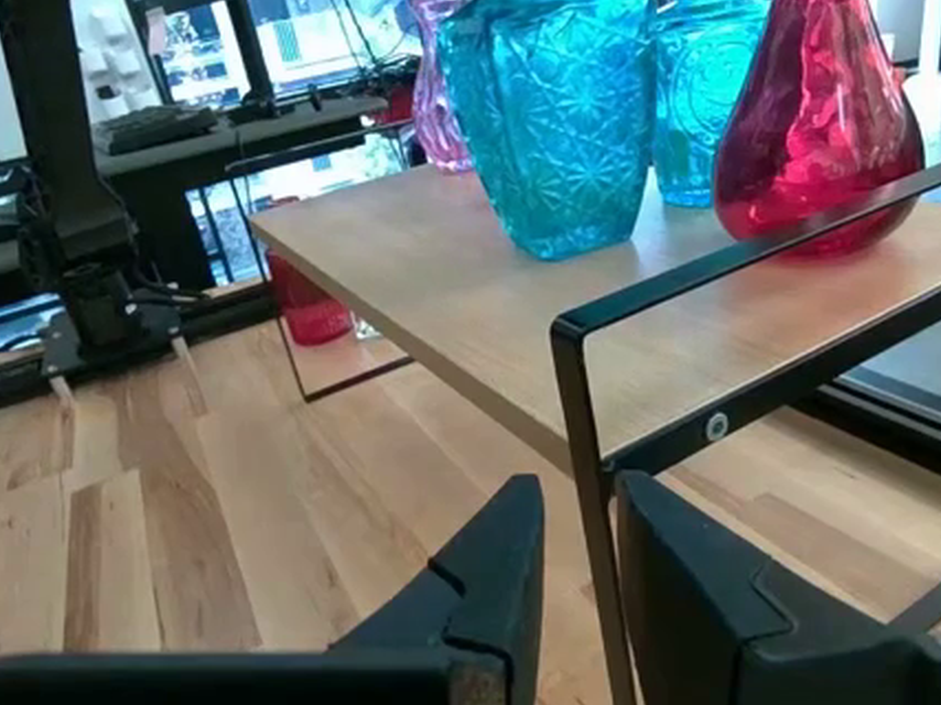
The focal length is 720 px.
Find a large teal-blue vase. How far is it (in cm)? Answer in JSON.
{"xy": [545, 45], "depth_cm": 25.5}
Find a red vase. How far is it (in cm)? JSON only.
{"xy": [823, 139], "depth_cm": 22.7}
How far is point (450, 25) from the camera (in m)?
0.279
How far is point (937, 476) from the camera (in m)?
0.356
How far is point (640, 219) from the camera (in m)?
0.322
